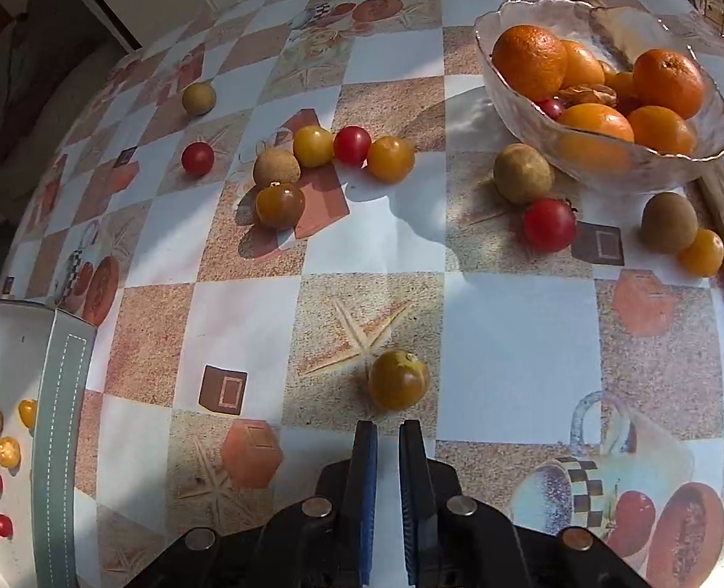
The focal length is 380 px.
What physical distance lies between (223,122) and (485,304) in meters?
0.22

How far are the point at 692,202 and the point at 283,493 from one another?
23.3 centimetres

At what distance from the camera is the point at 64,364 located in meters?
0.17

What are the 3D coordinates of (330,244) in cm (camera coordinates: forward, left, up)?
(17.0, 1.4, 2.3)

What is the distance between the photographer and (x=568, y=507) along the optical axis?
10.4 centimetres

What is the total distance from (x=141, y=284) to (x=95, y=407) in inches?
3.18

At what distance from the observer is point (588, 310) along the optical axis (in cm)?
12.9

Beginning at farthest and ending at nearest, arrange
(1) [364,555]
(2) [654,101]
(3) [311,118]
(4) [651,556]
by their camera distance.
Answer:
1. (3) [311,118]
2. (2) [654,101]
3. (4) [651,556]
4. (1) [364,555]

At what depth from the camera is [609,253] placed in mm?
134

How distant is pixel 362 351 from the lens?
14.8cm

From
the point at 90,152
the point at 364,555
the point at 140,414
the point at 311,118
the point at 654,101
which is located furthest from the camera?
the point at 90,152

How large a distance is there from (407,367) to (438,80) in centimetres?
17.0

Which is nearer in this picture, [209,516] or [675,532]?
[675,532]

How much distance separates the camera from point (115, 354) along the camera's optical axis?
0.19m

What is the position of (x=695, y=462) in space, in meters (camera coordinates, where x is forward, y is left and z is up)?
(0.093, -0.130, -0.061)

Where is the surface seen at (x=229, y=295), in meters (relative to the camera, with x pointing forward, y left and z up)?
(0.177, 0.064, 0.000)

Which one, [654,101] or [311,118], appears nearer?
[654,101]

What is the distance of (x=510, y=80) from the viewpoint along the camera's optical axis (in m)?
0.13

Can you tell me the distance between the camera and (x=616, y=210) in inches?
5.51

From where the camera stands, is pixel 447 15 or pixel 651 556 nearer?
pixel 651 556

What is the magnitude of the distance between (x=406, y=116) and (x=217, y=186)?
0.12 metres

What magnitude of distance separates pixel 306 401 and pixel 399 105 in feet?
0.53

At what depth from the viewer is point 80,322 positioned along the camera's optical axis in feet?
0.61
